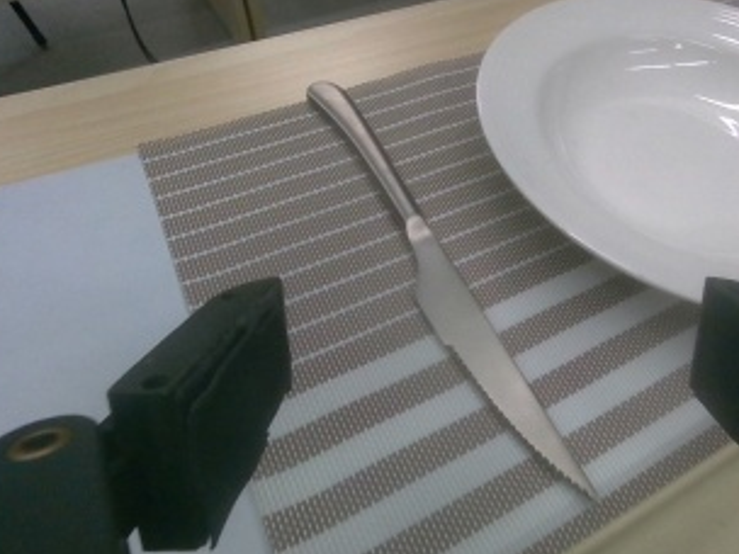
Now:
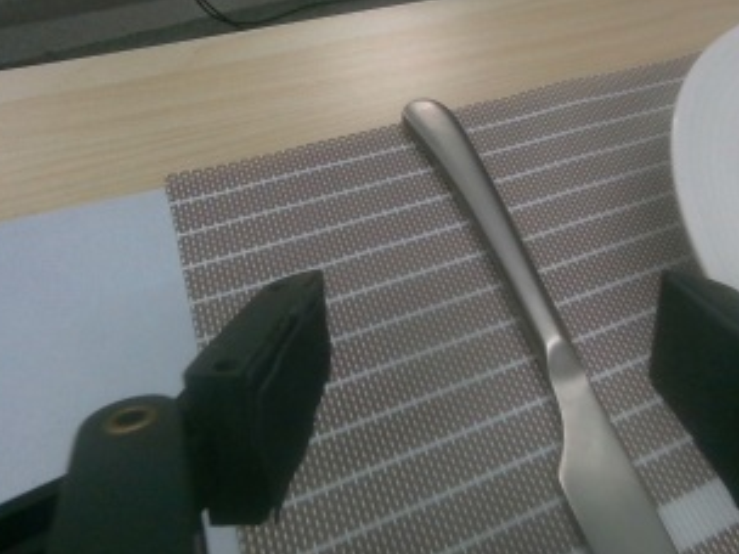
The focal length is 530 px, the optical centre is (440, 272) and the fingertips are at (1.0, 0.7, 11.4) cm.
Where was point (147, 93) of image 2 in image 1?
[119, 102]
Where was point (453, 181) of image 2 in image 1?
[345, 132]
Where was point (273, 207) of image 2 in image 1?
[217, 158]
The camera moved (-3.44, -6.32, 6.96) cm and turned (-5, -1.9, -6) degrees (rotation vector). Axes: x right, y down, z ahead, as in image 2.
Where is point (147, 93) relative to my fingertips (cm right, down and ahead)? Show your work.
Match in image 1: (119, 102)
Lens distortion: small
Without the rotation = (119, 102) rotated by (5, 1.9, 6) degrees = (154, 21)
Shift in y = 21 − 93 = -72 px
Pixels from centre = 21 − 272 = -251 px
Depth = (focal length × move down − pixels from centre × move ahead) / shift = (530 × (-6.32) − (-251) × 6.96) / (-72) = (-3349.6 − (-1746.96)) / (-72) = -1602.64 / (-72) = 22.3 cm
Right of the camera ≈ -12.5 cm
Down from the camera ≈ -7.6 cm
Offset = (right, down, depth) − fingertips = (-12.5, -7.6, 22.3) − (1.0, 0.7, 11.4) = (-13.5, -8.3, 10.9) cm
Would closing now pinch that exact spot? no
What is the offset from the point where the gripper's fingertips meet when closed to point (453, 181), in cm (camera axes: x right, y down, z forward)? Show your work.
Match in image 1: (345, 132)
Lens distortion: small
Without the rotation = (345, 132) rotated by (5, 1.9, 6) degrees = (379, 74)
Shift in y = 74 − 181 = -107 px
Pixels from centre = 74 − 272 = -198 px
Depth = (focal length × move down − pixels from centre × move ahead) / shift = (530 × (-6.32) − (-198) × 6.96) / (-107) = (-3349.6 − (-1378.08)) / (-107) = -1971.52 / (-107) = 18.4 cm
Right of the camera = (x − centre x) × depth / focal length = (453 − 440) × 18.4 / 530 = 0.5 cm
Down from the camera = (y − centre y) × depth / focal length = (181 − 272) × 18.4 / 530 = -3.2 cm
Offset = (right, down, depth) − fingertips = (0.5, -3.2, 18.4) − (1.0, 0.7, 11.4) = (-0.5, -3.9, 7.0) cm
Would closing now pinch that exact spot? no
